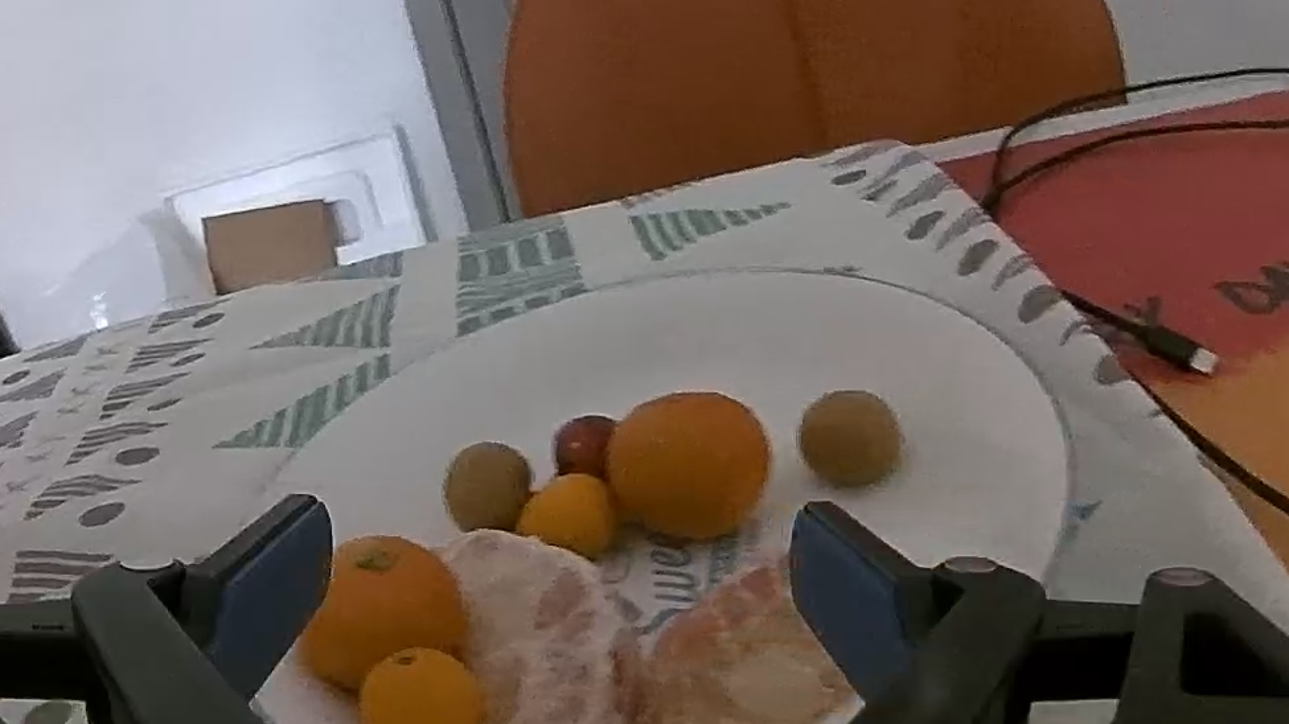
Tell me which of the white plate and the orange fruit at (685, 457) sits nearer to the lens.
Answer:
The orange fruit, it seems.
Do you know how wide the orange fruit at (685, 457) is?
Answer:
Roughly 4.1 cm.
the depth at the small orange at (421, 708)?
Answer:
18.8 cm, roughly.
